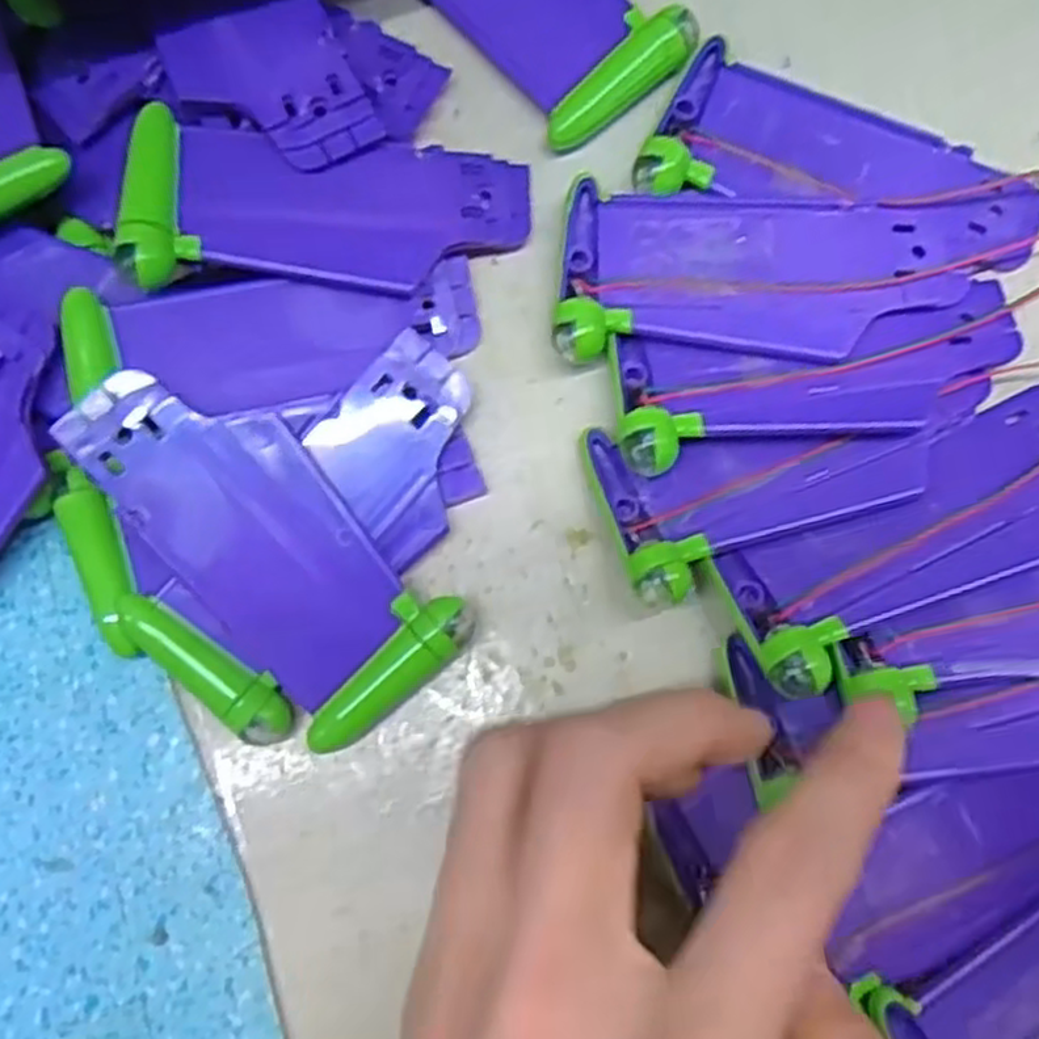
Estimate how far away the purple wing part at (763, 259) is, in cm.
21.3
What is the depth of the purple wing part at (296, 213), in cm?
21.4
